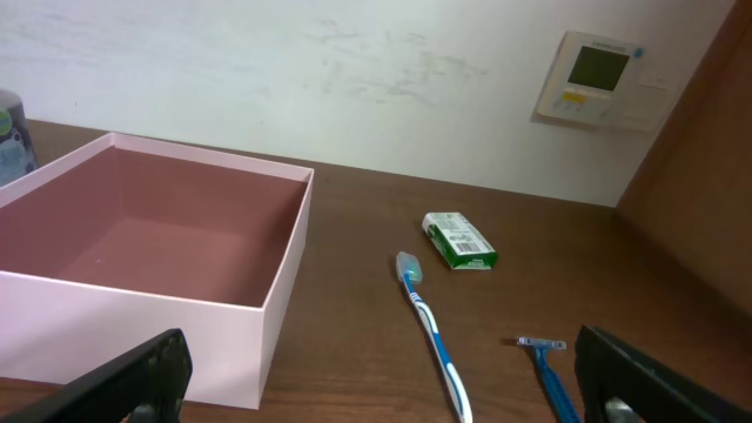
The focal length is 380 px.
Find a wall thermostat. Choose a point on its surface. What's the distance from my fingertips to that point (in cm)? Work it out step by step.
Where the fingertips would meet: pixel (371, 350), depth: about 9.5 cm
Wall thermostat: pixel (593, 71), depth: about 58.0 cm
Forward = object depth - fingertip depth = 58.0 - 9.5 = 48.5 cm
Right of the fingertips: about 34.0 cm
Down from the fingertips: about -24.8 cm
Straight-line distance = sqrt(forward^2 + right^2 + down^2) = sqrt(48.5^2 + 34.0^2 + (-24.8)^2) = 64.2 cm
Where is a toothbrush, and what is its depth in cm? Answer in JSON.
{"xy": [408, 266], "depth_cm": 39.6}
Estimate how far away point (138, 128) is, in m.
0.57
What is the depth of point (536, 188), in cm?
68.3
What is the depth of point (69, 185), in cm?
30.3
